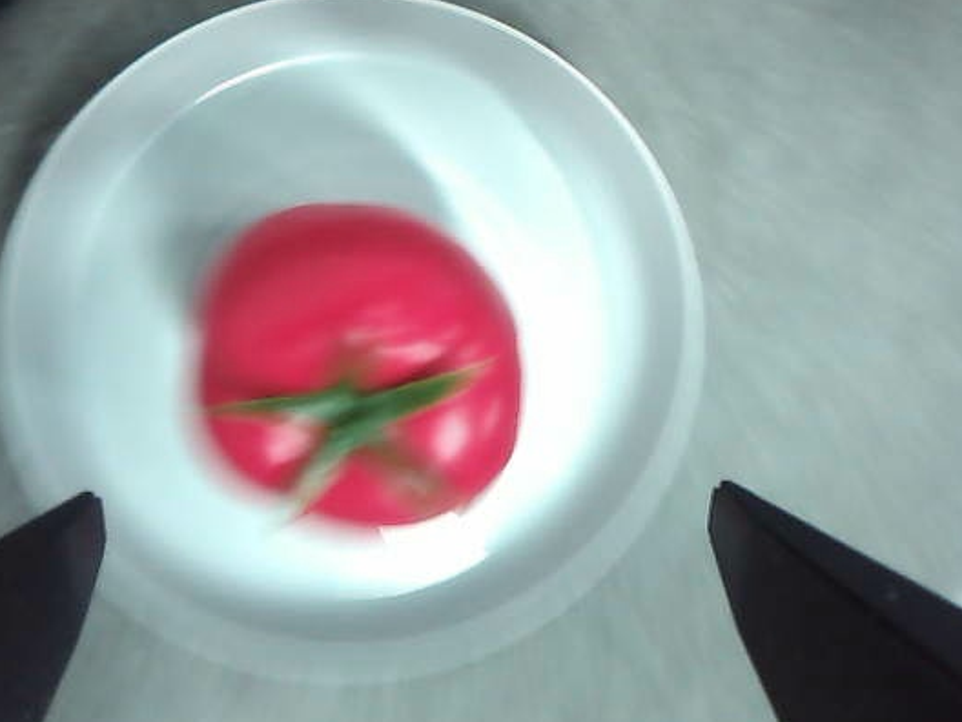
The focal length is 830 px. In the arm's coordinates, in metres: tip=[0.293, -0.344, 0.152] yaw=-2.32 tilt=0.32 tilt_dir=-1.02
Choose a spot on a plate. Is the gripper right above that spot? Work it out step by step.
Plate: pixel (616, 201)
Spot straight below the gripper: (393, 436)
Offset right in the image ≈ 0.068 m
Offset up in the image ≈ 0.055 m
Image right, in the arm's axes = (cos(yaw), sin(yaw)) = (cos(-2.32), sin(-2.32)) = (-0.681, -0.732)
Image up, in the arm's axes = (-sin(yaw), cos(yaw)) = (0.732, -0.681)
Move = offset right × image right + offset up × image up = 0.068 × (-0.681, -0.732) + 0.055 × (0.732, -0.681) = (-0.006, -0.087) m
Goal = tip + move = (0.293, -0.344) + (-0.006, -0.087) = (0.287, -0.431) m
Length of the move = √((-0.006)² + (-0.087)²) = 0.087 m
Lined up (within 0.02 m)? 0.087 ≥ 0.02, so no
